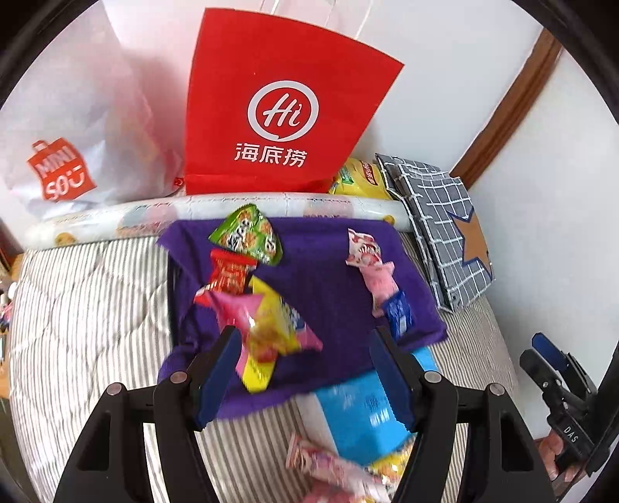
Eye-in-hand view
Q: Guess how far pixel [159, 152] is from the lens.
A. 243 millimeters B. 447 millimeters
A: A. 243 millimeters
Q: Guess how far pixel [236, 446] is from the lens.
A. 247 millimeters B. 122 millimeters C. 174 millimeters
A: C. 174 millimeters
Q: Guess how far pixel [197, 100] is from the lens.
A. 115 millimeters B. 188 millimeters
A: B. 188 millimeters
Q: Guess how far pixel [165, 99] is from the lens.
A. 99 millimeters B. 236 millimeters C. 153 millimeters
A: B. 236 millimeters
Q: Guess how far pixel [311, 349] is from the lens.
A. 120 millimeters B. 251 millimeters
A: B. 251 millimeters
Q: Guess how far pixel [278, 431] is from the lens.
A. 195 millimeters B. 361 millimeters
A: A. 195 millimeters
